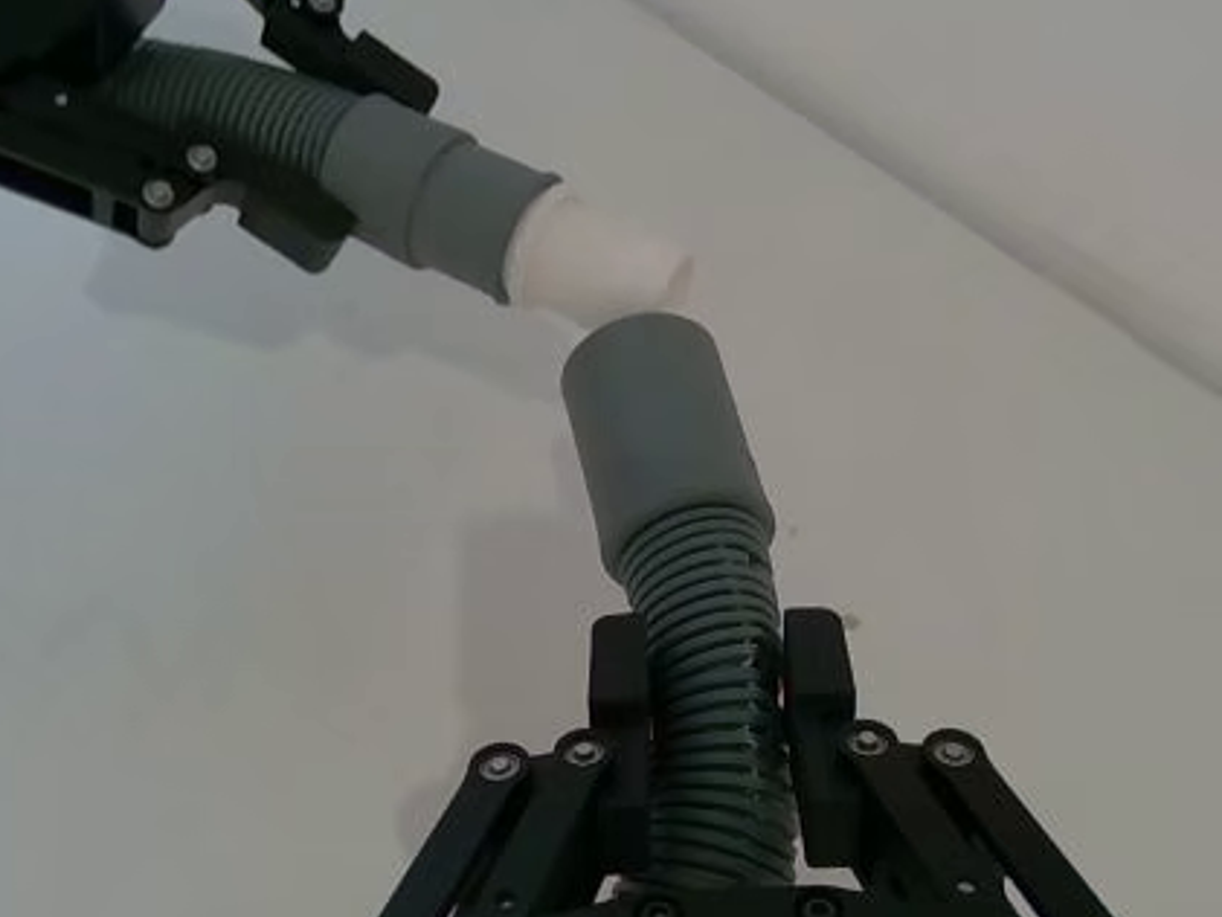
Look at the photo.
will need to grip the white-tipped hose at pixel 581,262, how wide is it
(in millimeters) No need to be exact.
18
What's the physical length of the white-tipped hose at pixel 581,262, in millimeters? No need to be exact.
25
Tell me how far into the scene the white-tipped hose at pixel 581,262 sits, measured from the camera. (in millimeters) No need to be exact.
183
